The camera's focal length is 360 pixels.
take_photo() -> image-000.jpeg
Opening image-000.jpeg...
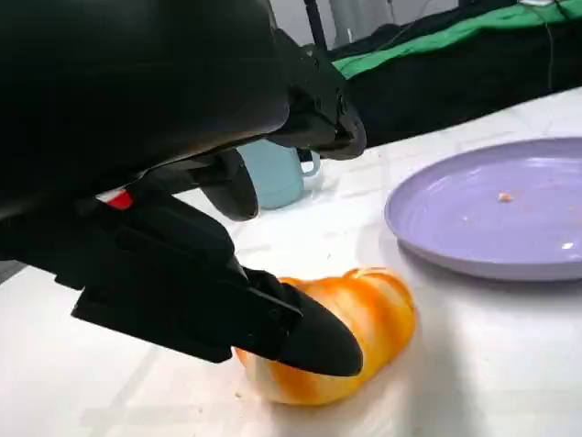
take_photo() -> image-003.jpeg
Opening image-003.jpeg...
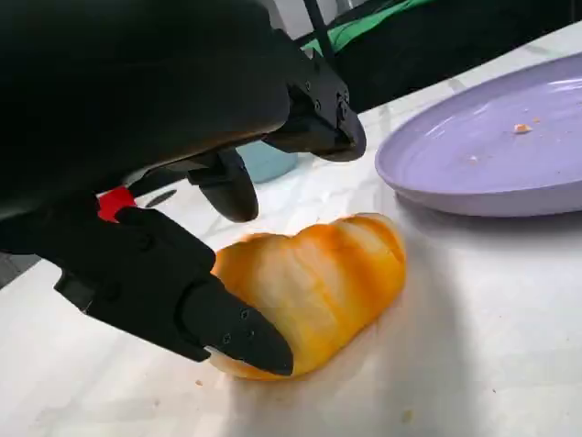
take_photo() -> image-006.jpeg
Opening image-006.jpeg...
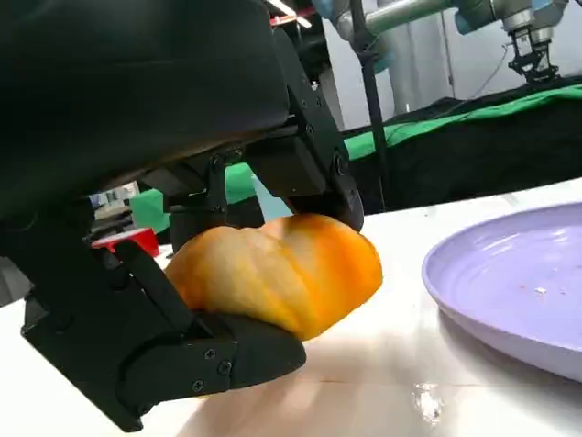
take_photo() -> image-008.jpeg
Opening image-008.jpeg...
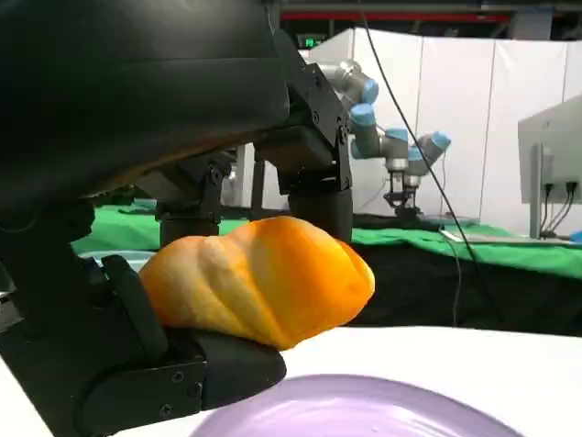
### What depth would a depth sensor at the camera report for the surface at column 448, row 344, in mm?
428

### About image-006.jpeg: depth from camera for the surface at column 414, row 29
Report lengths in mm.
1859

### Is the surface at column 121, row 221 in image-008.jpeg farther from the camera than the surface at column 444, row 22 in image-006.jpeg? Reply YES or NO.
NO

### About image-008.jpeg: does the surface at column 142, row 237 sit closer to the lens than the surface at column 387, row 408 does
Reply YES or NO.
NO

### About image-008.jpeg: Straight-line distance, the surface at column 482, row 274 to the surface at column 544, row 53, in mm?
1814

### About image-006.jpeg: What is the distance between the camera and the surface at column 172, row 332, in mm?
93

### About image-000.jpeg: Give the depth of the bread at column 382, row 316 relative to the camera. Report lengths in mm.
177

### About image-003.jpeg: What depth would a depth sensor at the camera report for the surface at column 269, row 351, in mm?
119

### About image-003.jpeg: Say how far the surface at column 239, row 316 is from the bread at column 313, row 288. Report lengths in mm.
39

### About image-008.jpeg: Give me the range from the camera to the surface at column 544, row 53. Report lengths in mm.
1900

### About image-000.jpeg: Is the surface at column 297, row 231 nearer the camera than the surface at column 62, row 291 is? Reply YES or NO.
YES

